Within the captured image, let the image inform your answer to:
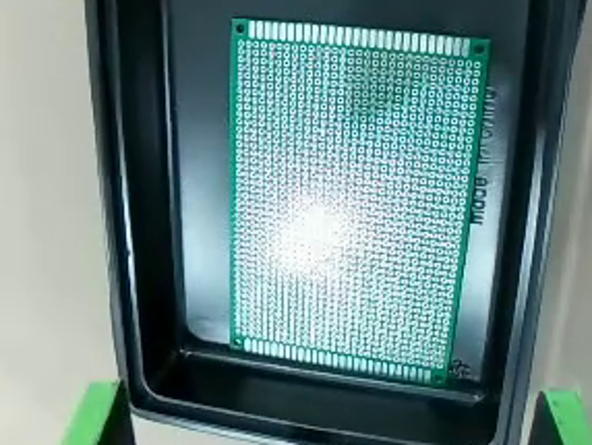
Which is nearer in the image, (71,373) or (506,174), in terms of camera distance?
(506,174)

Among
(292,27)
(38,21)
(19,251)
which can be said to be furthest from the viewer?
(19,251)

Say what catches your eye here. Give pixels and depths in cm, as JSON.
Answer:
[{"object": "filled ESD tray", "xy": [123, 156], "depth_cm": 22.4}]

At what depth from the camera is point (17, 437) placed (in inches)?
12.78

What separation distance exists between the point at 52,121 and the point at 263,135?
0.081 m

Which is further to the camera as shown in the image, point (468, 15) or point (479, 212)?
point (479, 212)

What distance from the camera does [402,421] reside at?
0.243 metres

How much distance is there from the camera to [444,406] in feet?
0.811

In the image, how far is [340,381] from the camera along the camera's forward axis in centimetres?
26.1

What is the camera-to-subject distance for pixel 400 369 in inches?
10.05

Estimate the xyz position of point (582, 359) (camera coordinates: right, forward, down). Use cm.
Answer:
(9.8, 23.8, 4.7)

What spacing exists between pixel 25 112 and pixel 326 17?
4.66 inches

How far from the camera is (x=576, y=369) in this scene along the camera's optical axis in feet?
0.787

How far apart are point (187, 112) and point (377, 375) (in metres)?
0.113

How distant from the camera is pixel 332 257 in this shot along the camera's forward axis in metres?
0.248

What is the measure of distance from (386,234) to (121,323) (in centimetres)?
9.3

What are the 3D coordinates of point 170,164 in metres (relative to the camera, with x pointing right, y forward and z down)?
(-0.042, 0.248, -0.019)

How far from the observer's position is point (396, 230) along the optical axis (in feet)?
0.780
